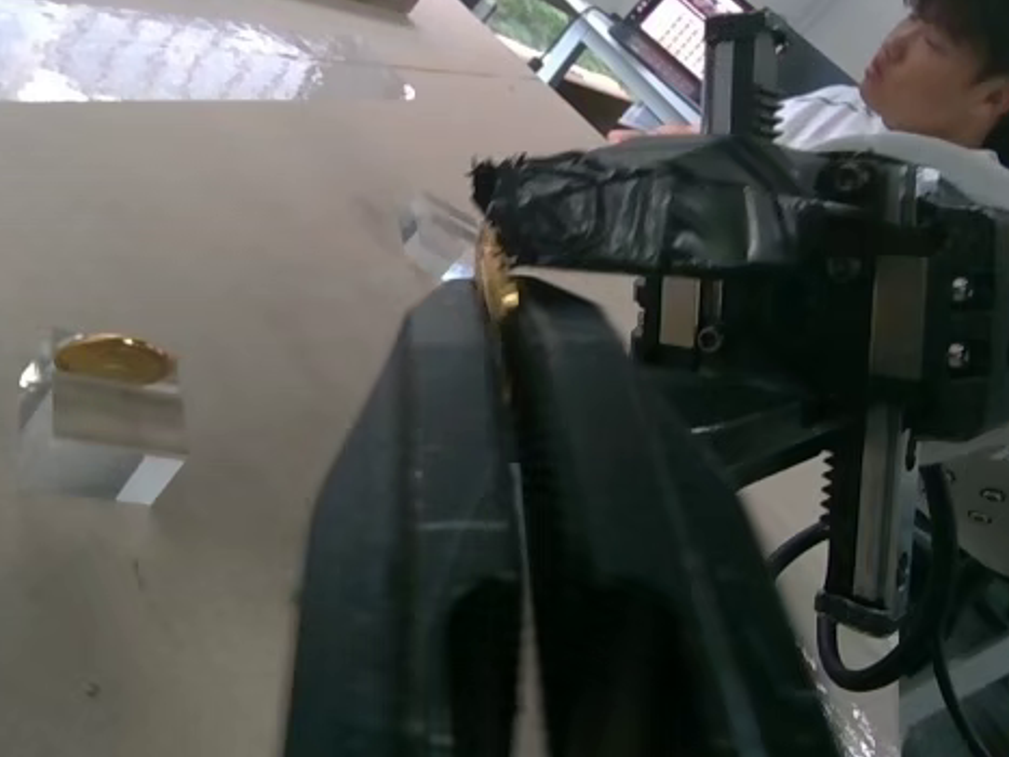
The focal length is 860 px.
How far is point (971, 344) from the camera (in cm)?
13.5
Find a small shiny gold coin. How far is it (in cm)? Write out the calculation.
Pixel: (115, 357)
Endpoints: (58, 347), (173, 368)
Apparent span = sqrt((173 - 58)**2 + (368 - 347)**2) = 117 px
Actual span ~ 2.4 cm
Distance = focal length * actual span / apparent span = 860 * 2.4 / 117 = 17.6 cm
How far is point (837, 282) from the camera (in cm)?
13.6
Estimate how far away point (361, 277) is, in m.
0.30
